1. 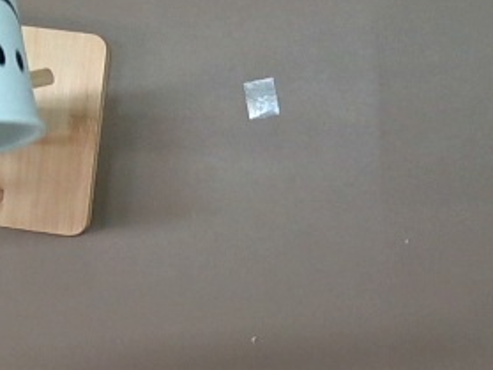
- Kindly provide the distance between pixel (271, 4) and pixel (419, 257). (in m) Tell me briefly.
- About 0.230 m, straight-line.
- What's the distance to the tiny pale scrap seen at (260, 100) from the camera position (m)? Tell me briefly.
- I'd estimate 0.552 m.
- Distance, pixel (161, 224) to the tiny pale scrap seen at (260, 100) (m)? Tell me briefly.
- I get 0.125 m.
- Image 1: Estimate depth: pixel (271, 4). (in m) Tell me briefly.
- About 0.555 m.
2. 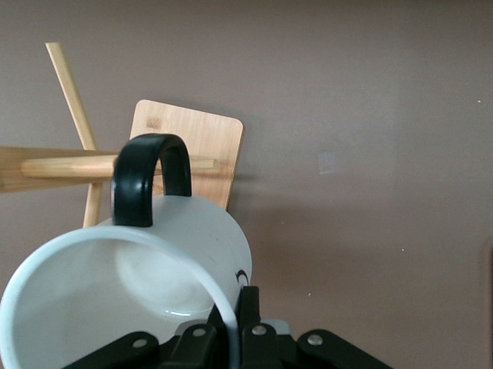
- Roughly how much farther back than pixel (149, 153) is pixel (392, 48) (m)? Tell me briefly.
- It's 0.311 m deeper.
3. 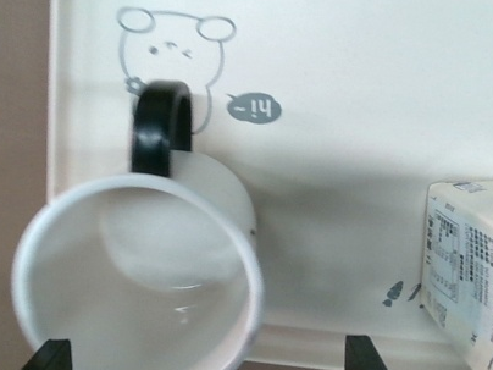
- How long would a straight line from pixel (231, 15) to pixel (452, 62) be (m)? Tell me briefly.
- Roughly 0.113 m.
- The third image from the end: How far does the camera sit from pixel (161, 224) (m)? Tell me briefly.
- 0.550 m from the camera.
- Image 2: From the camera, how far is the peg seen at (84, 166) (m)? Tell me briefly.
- 0.161 m, roughly.
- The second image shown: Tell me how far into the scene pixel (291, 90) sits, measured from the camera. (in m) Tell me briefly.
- 0.461 m.
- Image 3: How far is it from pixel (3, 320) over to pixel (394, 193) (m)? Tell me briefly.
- roughly 0.236 m
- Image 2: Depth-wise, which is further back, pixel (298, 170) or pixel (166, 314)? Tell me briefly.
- Looks like pixel (298, 170).
